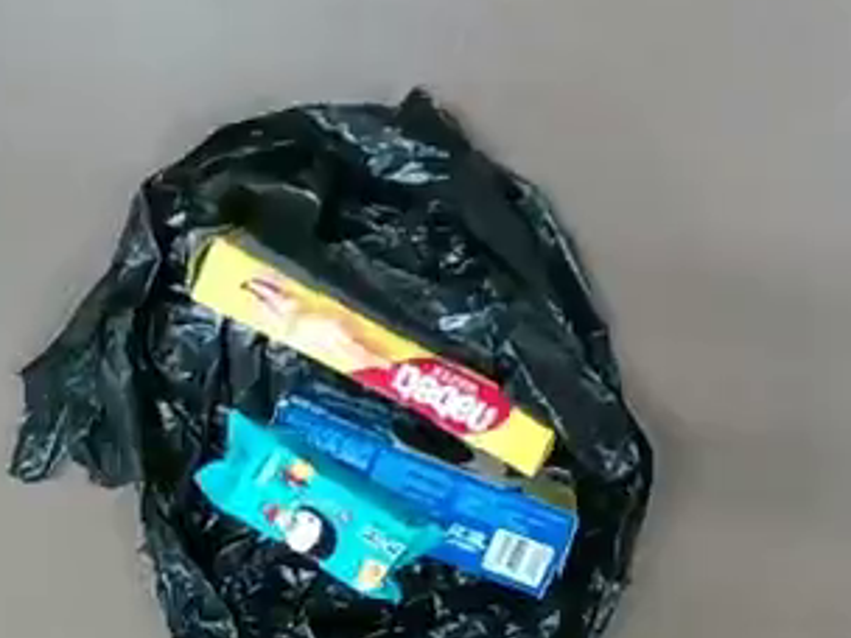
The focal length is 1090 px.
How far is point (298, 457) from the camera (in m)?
0.568
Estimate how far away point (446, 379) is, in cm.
54.9
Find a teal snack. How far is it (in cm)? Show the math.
Pixel: (309, 507)
Endpoints: (222, 456), (410, 562)
Apparent size = √((410 - 222)² + (562 - 456)²) = 216 px
Real size ≈ 11.3 cm
Depth = focal length × real size / apparent size = 1090 × 11.3 / 216 = 57.0 cm
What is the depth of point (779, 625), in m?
0.684
